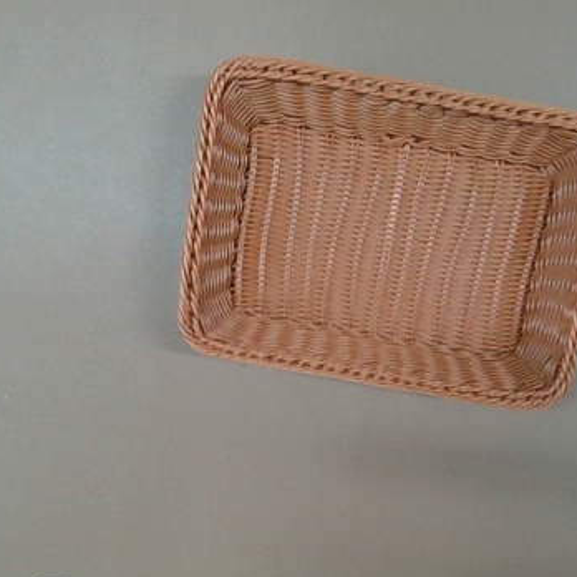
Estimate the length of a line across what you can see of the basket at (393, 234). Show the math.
Physical size: about 24.5 cm
Opposite edges: (369, 381), (422, 84)
Size in the image = sqrt((422 - 369)^2 + (381 - 84)^2) = 302 px
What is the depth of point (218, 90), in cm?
51.2
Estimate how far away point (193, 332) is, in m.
0.550
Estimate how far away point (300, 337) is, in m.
0.590
